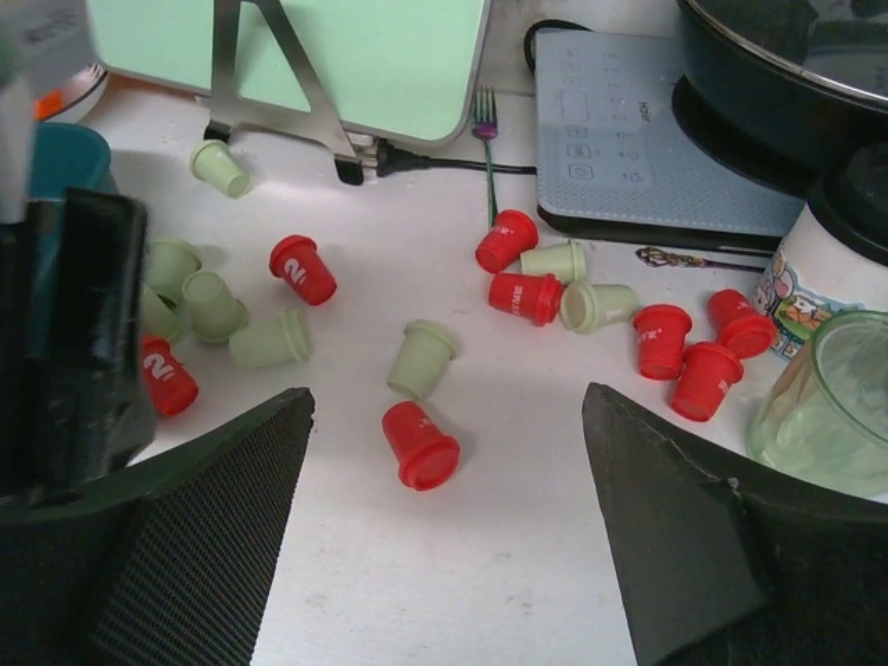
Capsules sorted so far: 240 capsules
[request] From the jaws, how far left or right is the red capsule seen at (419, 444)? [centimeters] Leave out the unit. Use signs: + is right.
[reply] -0.9
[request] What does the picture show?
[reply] A gripper's view of a white surface scattered with small red and pale green cup-shaped capsules, near a flat cooktop, a dark pot and other kitchen items.
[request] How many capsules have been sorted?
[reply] So far, 240 capsules have been sorted.
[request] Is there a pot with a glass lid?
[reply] Yes, at the top right.
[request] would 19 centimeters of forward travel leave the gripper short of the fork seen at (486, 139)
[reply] yes
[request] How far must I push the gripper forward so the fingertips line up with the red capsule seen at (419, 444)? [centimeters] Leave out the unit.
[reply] 5.8
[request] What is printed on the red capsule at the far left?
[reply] A white number 2.
